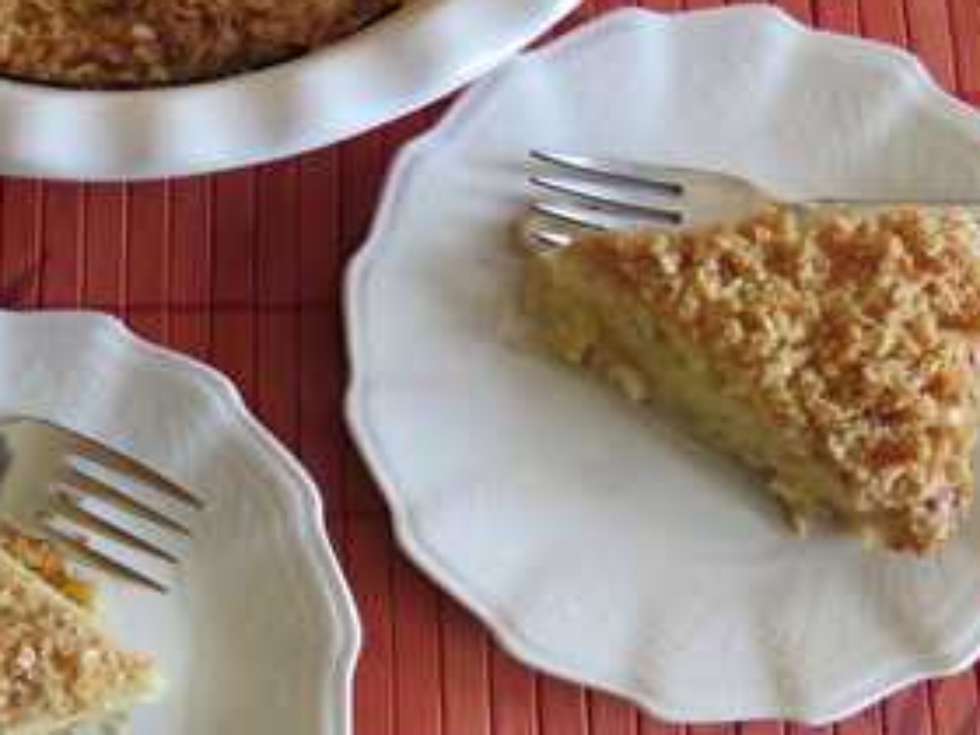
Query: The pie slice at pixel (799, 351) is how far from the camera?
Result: I'd say 0.605 m.
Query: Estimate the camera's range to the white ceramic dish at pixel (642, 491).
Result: Close to 0.611 m.
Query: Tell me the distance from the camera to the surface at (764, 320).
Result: It's 0.603 m away.
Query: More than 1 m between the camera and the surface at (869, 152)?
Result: Nope.
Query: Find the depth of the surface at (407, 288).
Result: The camera is 0.625 m from the surface at (407, 288).
